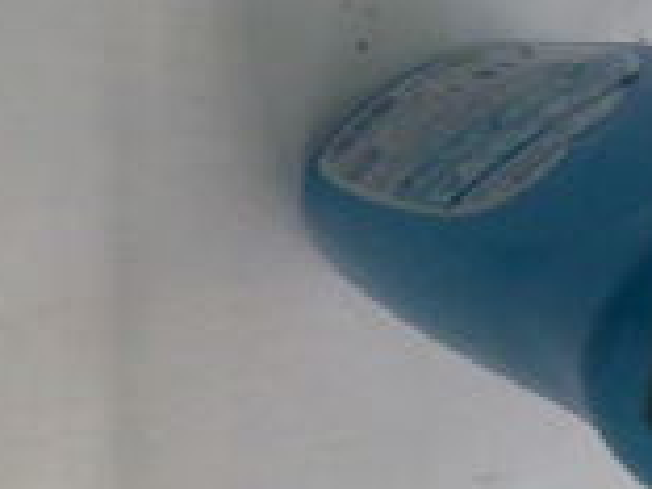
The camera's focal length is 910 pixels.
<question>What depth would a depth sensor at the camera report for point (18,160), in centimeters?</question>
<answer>25.5 centimetres</answer>
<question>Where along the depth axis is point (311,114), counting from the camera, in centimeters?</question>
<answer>27.8 centimetres</answer>
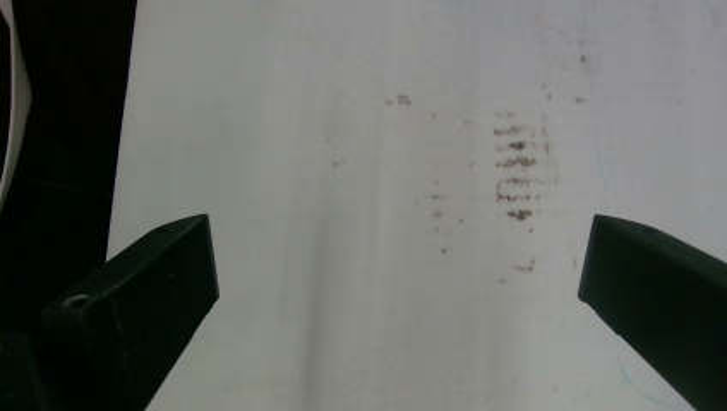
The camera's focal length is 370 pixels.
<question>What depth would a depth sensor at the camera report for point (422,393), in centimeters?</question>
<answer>21.0 centimetres</answer>
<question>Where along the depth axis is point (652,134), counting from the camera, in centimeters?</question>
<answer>25.9 centimetres</answer>
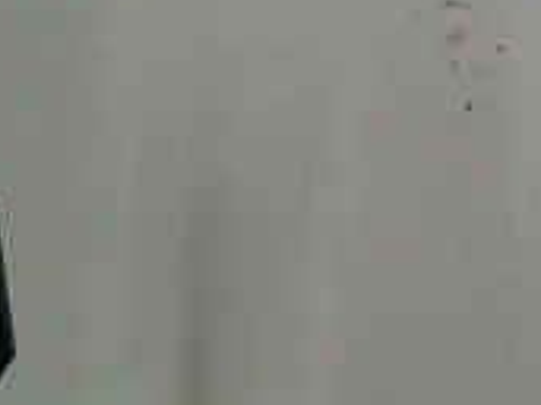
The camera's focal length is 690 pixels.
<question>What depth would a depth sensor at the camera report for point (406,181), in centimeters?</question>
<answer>20.7 centimetres</answer>
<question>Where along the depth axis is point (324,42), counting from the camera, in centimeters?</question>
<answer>20.6 centimetres</answer>
